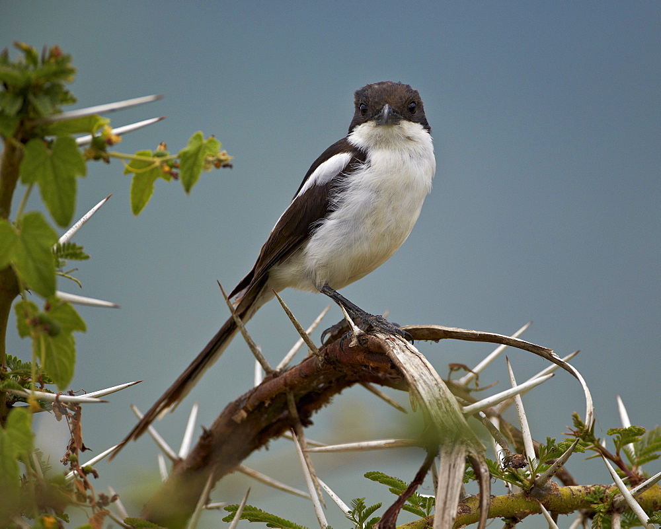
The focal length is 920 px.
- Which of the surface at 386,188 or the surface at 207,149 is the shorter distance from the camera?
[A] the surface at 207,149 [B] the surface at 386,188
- A
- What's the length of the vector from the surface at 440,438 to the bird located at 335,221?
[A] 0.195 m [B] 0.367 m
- A
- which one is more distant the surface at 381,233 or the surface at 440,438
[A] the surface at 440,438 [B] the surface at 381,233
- B
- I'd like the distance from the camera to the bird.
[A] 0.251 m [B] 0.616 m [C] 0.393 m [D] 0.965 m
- C
